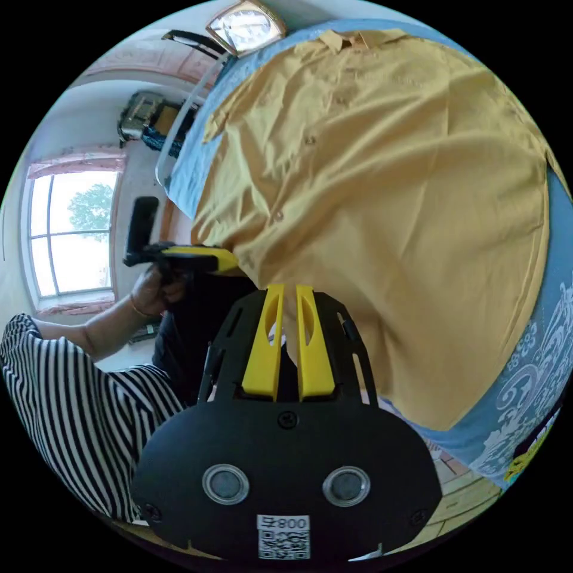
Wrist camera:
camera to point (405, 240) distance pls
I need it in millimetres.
roughly 116 mm

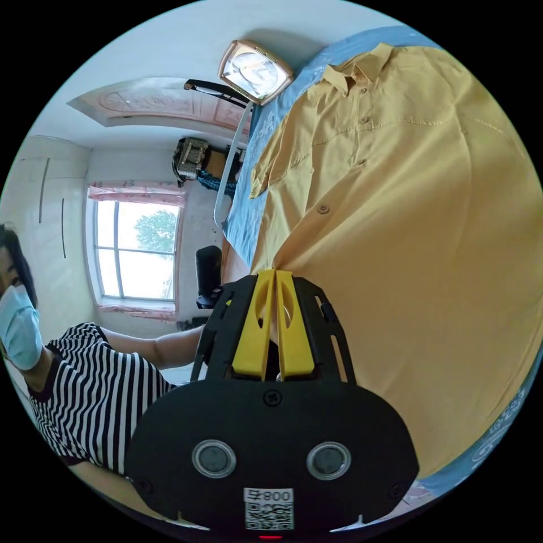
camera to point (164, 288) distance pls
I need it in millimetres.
roughly 2675 mm

